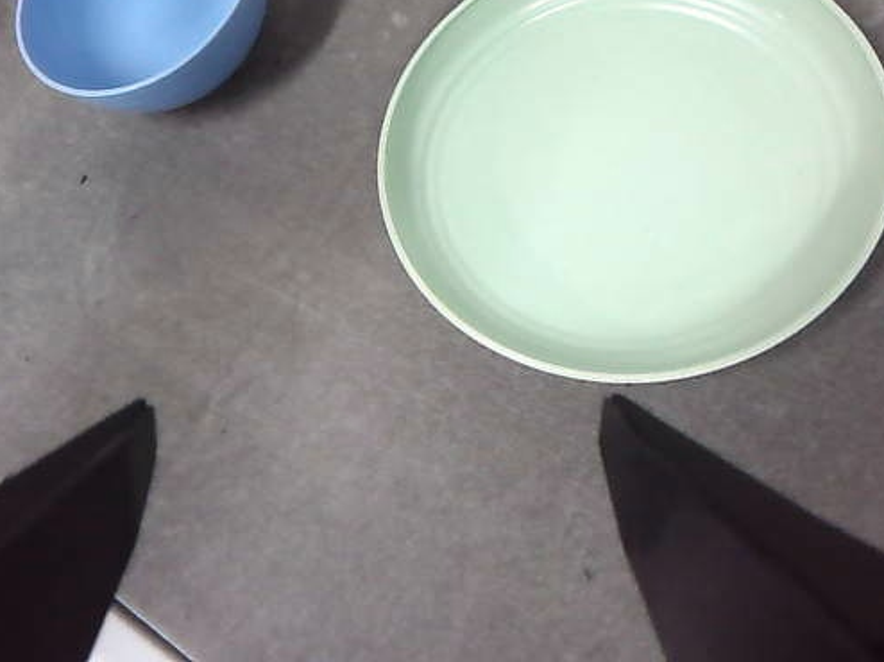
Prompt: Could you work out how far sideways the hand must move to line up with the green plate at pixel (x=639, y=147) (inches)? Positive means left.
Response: -4.4

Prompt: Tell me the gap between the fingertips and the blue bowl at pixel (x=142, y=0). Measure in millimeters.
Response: 395

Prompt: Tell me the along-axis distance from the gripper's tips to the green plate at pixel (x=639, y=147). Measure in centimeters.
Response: 23.1

